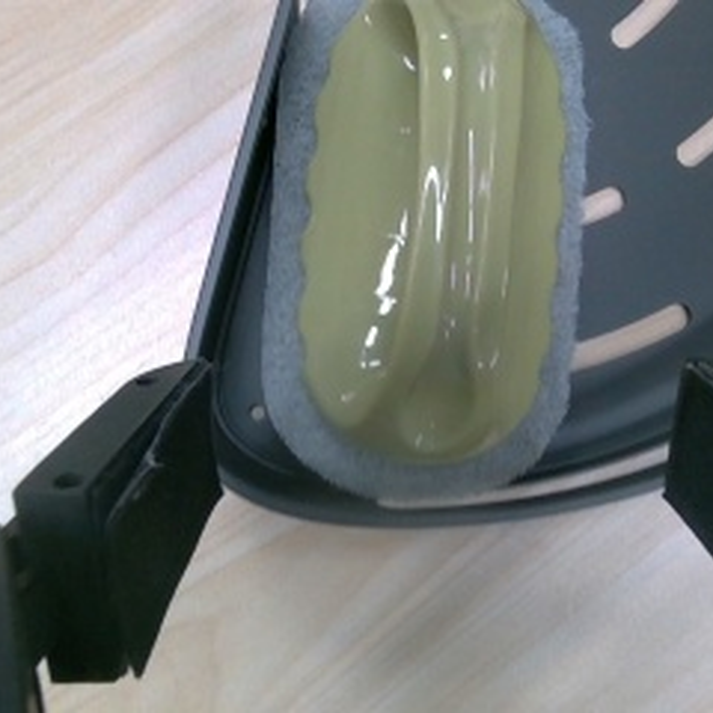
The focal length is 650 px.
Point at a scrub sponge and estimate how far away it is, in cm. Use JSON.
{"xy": [417, 355], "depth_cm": 13.8}
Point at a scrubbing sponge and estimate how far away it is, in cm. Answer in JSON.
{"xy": [360, 461], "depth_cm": 15.6}
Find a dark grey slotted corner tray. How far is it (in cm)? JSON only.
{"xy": [666, 251], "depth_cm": 19.3}
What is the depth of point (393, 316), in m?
0.14
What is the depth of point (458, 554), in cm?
18.7
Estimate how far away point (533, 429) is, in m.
0.16
